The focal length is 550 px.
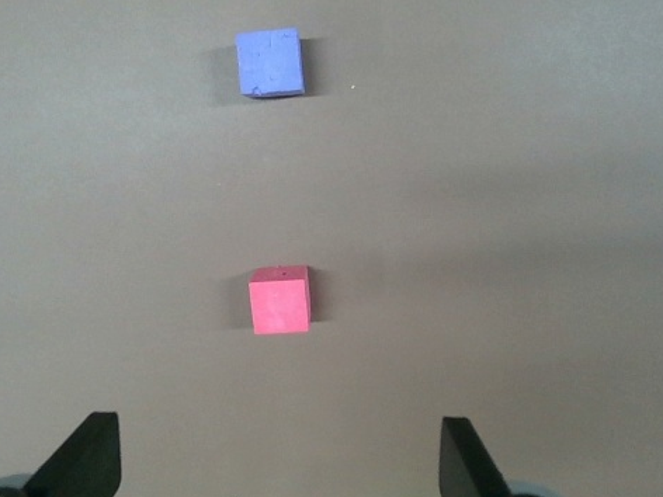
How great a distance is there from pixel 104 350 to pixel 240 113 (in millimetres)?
331

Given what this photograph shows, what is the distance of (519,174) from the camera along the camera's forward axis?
2.014 ft

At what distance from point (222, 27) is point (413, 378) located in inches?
18.09

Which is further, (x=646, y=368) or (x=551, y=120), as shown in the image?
(x=646, y=368)

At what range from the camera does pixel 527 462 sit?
2.266 ft

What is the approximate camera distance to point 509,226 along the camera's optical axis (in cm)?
62.6

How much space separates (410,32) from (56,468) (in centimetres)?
56.0

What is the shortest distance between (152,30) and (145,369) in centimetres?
39.6

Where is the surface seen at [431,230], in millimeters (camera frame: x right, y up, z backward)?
(114, 20, -627)

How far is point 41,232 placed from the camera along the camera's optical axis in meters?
0.624

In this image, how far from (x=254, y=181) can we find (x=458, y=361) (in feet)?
1.059

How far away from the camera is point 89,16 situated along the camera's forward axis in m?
0.573

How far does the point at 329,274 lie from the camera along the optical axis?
0.637 metres

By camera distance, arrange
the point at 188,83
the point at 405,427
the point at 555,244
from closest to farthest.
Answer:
the point at 188,83 → the point at 555,244 → the point at 405,427

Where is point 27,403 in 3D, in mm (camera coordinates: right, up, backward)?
(-382, -195, -670)

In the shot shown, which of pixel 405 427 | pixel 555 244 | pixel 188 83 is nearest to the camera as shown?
pixel 188 83

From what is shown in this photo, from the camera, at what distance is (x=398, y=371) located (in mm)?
664

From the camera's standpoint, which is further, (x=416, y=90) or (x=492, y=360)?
(x=492, y=360)

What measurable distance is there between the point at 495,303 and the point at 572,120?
0.223 meters

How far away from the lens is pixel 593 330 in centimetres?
65.4

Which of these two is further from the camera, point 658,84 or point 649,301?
point 649,301

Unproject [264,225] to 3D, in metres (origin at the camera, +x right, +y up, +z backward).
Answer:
(-0.077, 0.027, -0.624)

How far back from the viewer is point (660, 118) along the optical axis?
602 mm
